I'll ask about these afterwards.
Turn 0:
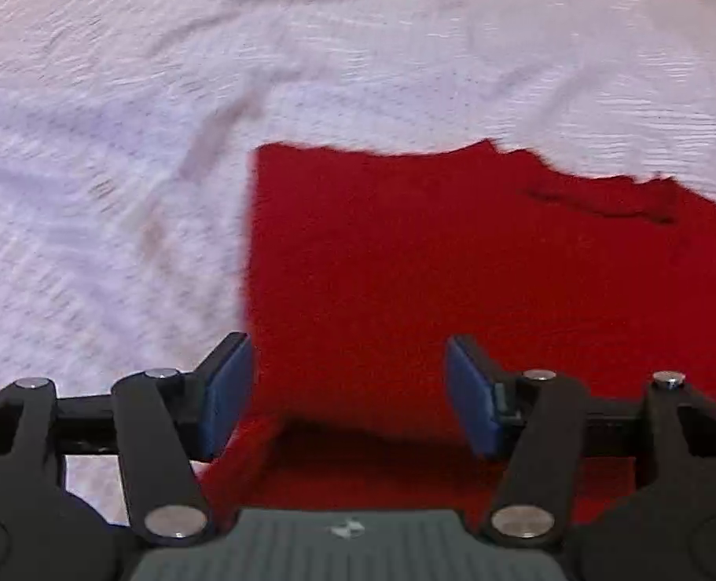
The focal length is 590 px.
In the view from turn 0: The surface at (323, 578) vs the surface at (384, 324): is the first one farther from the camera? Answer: nope
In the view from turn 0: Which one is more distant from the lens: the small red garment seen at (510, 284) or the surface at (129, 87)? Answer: The farther one is the surface at (129, 87).
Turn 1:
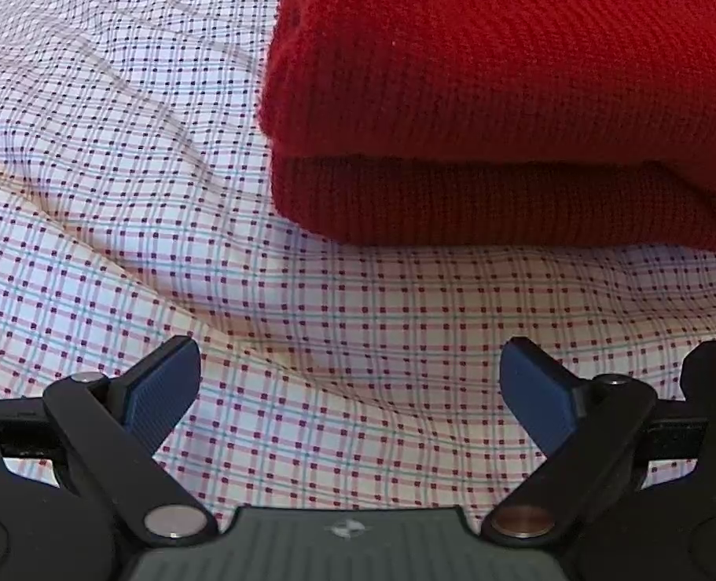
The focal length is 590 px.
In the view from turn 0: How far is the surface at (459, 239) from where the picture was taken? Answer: Estimated at 31.5 cm.
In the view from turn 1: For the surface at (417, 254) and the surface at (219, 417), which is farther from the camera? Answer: The surface at (417, 254), by depth.
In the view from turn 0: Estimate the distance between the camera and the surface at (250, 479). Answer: 20.8 cm from the camera.
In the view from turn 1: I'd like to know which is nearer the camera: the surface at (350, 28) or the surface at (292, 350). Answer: The surface at (350, 28) is in front.
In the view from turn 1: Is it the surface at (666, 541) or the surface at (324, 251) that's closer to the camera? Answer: It looks like the surface at (666, 541) is nearer.
